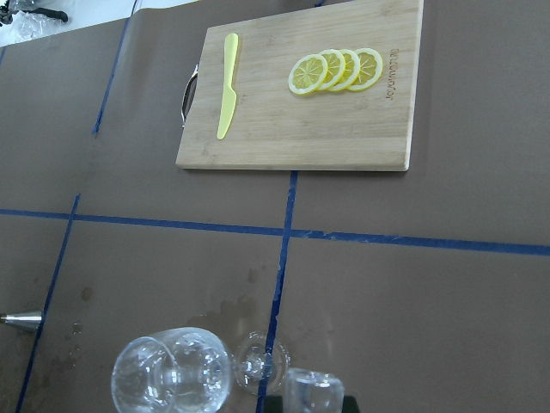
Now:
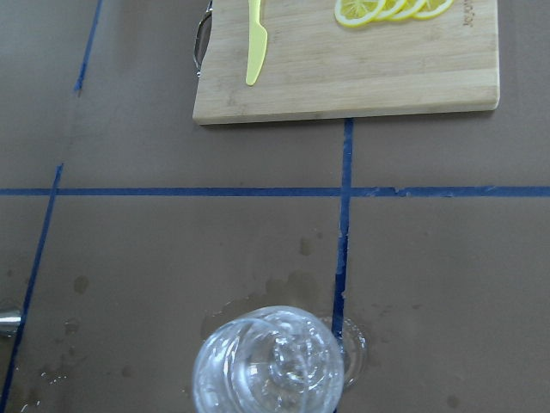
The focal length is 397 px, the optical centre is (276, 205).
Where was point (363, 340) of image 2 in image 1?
[288, 356]
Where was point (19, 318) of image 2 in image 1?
[40, 318]
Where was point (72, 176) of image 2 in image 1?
[86, 205]
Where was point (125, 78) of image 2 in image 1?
[131, 125]
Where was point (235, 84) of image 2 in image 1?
[209, 138]
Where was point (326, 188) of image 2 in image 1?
[272, 229]
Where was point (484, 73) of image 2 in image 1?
[396, 141]
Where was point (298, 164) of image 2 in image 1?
[253, 207]
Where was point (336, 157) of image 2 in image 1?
[282, 202]
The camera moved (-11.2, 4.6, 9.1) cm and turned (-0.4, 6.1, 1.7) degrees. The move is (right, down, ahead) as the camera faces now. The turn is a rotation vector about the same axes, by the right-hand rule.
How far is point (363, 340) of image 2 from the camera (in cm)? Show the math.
Same point in image 1: (288, 356)
Lens distortion: small
With the camera's turn undone = (288, 356) rotated by (0.4, -6.1, -1.7) degrees = (250, 353)
Disparity in x = 250 - 363 = -113 px
Pixels from centre = 250 - 276 = -26 px
Depth = (focal length * move right - pixels from centre * move ahead) / disparity = (397 * (-11.2) - (-26) * 9.1) / (-113) = (-4446.4 - (-236.6)) / (-113) = -4209.8 / (-113) = 37.3 cm
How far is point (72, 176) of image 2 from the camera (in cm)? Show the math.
Same point in image 1: (86, 205)
Lens distortion: small
With the camera's turn undone = (86, 205) rotated by (0.4, -6.1, -1.7) degrees = (31, 209)
Disparity in x = 31 - 72 = -41 px
Pixels from centre = 31 - 276 = -245 px
Depth = (focal length * move right - pixels from centre * move ahead) / disparity = (397 * (-11.2) - (-245) * 9.1) / (-41) = (-4446.4 - (-2229.5)) / (-41) = -2216.9 / (-41) = 54.1 cm
